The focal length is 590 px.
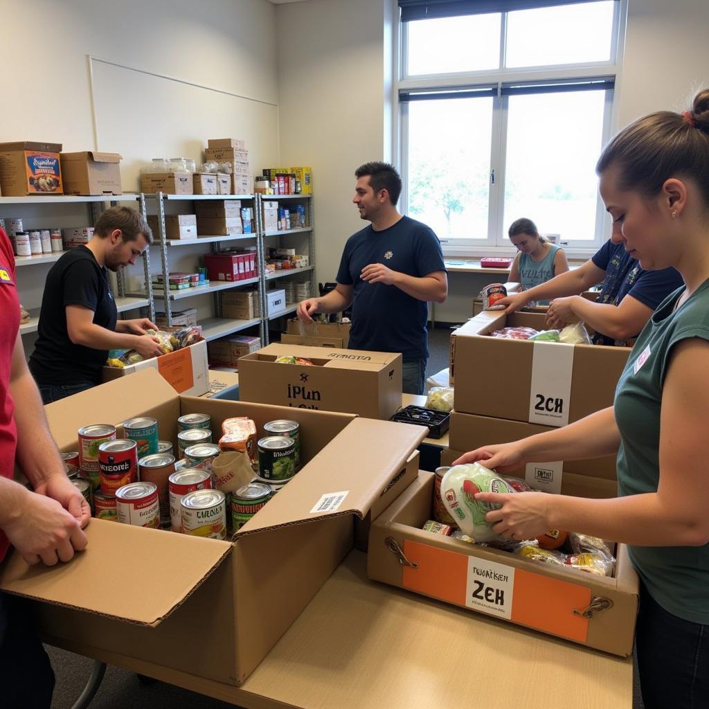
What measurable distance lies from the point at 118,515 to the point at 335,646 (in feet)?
1.50

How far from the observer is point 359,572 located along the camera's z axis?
1.21 meters

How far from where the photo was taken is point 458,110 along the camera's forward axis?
6434 millimetres

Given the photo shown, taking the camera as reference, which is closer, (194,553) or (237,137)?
(194,553)

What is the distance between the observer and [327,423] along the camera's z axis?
1.39 m

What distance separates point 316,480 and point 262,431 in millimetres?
488

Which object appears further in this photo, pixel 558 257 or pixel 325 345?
pixel 558 257

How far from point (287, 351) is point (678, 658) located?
138 centimetres

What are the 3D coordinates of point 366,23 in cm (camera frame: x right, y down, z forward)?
(12, -335, 595)

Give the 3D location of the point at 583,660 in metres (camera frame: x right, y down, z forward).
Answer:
(0.38, 0.50, 0.97)

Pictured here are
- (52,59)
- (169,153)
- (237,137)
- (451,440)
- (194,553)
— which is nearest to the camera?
(194,553)

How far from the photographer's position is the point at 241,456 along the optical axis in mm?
1215

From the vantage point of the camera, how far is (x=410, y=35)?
6.36 m

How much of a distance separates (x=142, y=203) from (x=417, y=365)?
2.45m

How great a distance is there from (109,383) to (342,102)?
5.45m

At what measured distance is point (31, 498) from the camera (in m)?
0.91

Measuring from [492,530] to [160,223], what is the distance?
12.3 ft

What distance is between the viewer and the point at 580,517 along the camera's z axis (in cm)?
92

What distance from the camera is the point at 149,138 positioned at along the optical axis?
459 centimetres

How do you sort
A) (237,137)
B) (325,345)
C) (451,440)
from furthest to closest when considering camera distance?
1. (237,137)
2. (325,345)
3. (451,440)

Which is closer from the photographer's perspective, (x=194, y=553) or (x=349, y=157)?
(x=194, y=553)

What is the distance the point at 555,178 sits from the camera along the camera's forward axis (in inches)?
249

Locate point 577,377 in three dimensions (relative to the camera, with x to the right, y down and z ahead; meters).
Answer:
(0.57, 0.06, 1.49)
